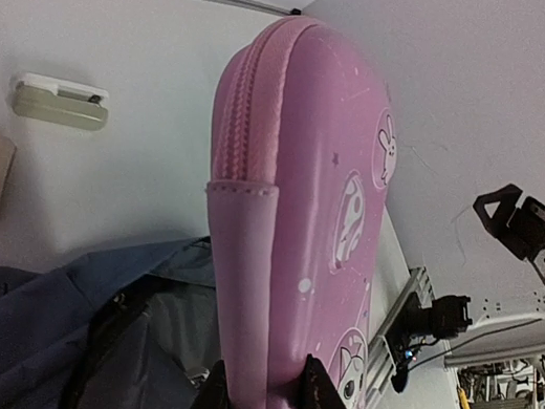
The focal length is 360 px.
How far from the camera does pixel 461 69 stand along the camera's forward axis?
0.68 m

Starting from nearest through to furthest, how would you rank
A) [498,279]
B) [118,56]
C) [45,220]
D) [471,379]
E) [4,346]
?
[4,346] → [45,220] → [118,56] → [498,279] → [471,379]

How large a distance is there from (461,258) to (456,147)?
10.89 inches

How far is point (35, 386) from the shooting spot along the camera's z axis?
188 millimetres

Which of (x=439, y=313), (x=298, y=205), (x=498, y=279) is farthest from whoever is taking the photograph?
(x=498, y=279)

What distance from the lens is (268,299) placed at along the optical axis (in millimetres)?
74

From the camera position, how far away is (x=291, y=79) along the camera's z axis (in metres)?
0.07

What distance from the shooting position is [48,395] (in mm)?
192

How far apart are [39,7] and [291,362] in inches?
18.31

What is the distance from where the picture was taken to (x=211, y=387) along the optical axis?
0.08m

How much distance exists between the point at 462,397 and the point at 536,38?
1040 millimetres

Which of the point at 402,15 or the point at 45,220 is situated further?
the point at 402,15

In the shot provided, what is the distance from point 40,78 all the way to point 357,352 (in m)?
0.36

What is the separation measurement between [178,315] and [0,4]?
16.12 inches

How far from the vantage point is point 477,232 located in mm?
760

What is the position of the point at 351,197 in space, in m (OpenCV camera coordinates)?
(0.022, -0.002, 0.099)

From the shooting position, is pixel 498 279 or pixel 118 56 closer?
pixel 118 56

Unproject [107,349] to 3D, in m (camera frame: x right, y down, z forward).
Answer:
(-0.106, 0.094, 0.201)

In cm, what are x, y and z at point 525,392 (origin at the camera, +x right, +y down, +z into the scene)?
(234.1, 177.5, 242.6)

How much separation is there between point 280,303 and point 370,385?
2.023 ft

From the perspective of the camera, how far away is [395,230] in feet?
2.91

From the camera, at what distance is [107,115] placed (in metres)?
0.34

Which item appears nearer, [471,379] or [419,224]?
[419,224]
